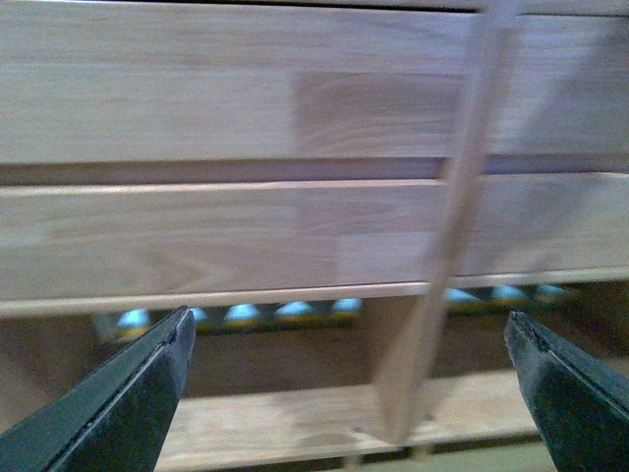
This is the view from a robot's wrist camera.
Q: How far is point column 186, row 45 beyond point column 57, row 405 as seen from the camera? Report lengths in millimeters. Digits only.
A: 242
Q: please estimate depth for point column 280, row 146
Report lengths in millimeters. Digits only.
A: 369
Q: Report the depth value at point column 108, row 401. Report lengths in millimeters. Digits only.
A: 67
